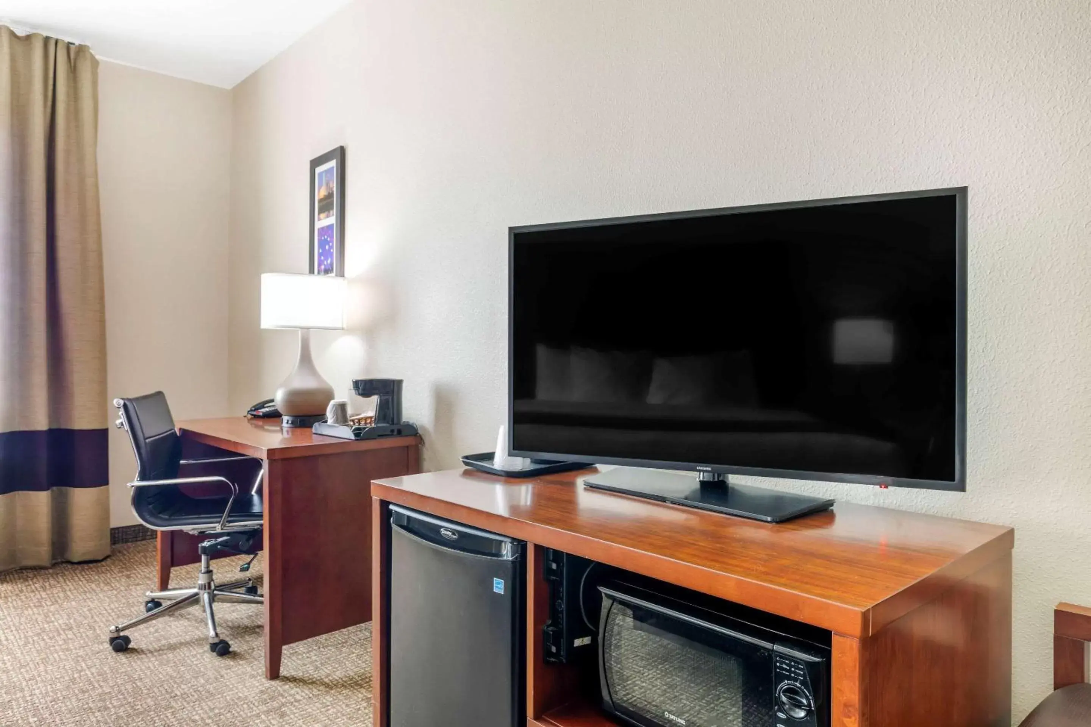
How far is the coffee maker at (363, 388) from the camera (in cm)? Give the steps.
Edge pixels: (313, 432), (415, 425)
Physical span parallel to the image plane ≈ 37.9 cm
Span in the image = √((415 − 313)² + (432 − 425)²) = 102 px
Focal length ≈ 690 px
Depth = focal length × physical span ÷ span in the image = 690 × 37.9 ÷ 102 = 256.4 cm
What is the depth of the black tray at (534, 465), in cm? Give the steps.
Edge pixels: (466, 455), (587, 468)
Physical span parallel to the image plane ≈ 32.6 cm
Span in the image = √((587 − 466)² + (468 − 455)²) = 122 px
Depth = focal length × physical span ÷ span in the image = 690 × 32.6 ÷ 122 = 184.4 cm
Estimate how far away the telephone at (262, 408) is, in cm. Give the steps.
Edge pixels: (246, 415), (280, 412)
Physical span parallel to the image plane ≈ 15.6 cm
Span in the image = √((280 − 246)² + (415 − 412)²) = 34 px
Depth = focal length × physical span ÷ span in the image = 690 × 15.6 ÷ 34 = 316.6 cm
